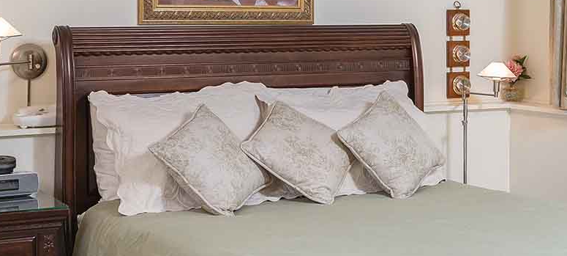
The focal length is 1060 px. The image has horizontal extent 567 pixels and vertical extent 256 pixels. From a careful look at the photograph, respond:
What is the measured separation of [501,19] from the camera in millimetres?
5099

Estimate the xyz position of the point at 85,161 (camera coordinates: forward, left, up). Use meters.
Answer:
(4.05, 0.74, -0.12)

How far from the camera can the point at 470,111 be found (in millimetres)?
4926

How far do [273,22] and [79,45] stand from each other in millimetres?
889

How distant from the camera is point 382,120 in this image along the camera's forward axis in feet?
13.3

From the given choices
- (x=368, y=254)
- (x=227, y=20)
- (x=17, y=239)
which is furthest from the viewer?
(x=227, y=20)

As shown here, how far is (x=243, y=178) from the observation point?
3688 mm

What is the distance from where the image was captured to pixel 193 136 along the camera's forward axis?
3.74m

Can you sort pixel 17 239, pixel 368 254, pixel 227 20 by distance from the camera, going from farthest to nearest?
pixel 227 20 > pixel 17 239 > pixel 368 254

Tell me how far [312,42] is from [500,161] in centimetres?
118

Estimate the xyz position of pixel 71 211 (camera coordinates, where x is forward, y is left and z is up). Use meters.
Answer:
(4.01, 0.78, -0.31)

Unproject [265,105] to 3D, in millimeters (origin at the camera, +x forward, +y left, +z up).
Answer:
(4086, 65, 84)

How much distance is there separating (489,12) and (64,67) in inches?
83.0

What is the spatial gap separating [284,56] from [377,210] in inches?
42.1

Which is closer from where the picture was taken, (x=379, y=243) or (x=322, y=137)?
(x=379, y=243)

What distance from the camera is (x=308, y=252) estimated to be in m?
2.94

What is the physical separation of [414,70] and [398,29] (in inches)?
7.6

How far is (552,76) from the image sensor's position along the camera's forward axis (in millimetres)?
4747

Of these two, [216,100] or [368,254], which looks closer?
[368,254]

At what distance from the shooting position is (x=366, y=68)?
4.63 m

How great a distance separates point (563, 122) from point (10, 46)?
2396mm

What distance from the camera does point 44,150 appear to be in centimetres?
414
